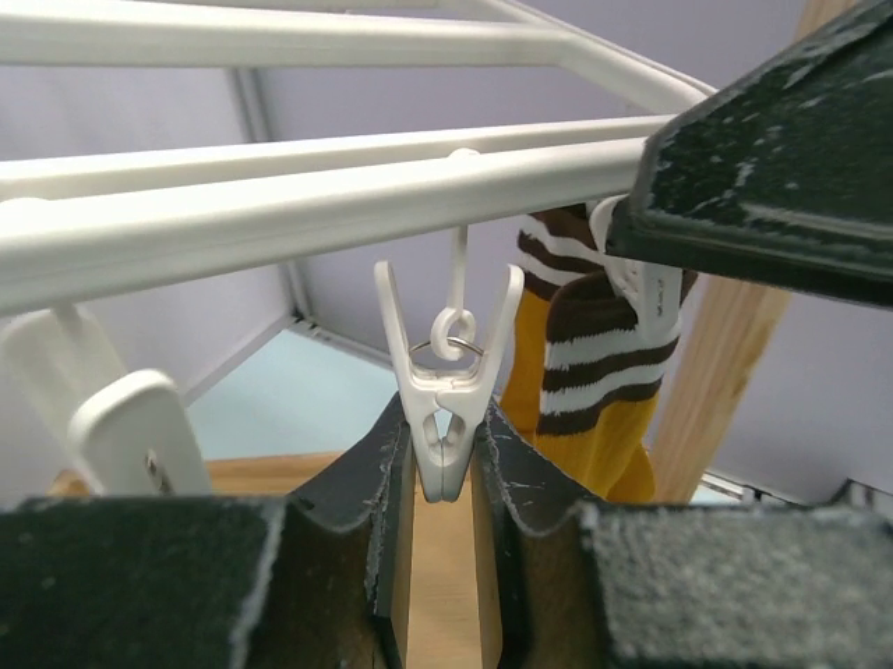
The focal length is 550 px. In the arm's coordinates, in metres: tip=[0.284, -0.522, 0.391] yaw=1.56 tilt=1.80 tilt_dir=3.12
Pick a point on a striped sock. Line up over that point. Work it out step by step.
Striped sock: pixel (593, 371)
Spot straight below the gripper: (444, 403)
Offset right in the image ≈ 0.040 m
Offset up in the image ≈ 0.002 m
Image right, in the arm's axes = (cos(yaw), sin(yaw)) = (cos(1.56), sin(1.56)) = (0.011, 1.000)
Image up, in the arm's axes = (-sin(yaw), cos(yaw)) = (-1.000, 0.011)
Move = offset right · image right + offset up · image up = 0.040 · (0.011, 1.000) + 0.002 · (-1.000, 0.011) = (-0.002, 0.040) m
New position = tip + move = (0.284, -0.522) + (-0.002, 0.040) = (0.282, -0.482) m
Distance to move = √((-0.002)² + 0.040²) = 0.040 m
Lined up before moving (within 0.02 m)? 0.040 ≥ 0.02, so no
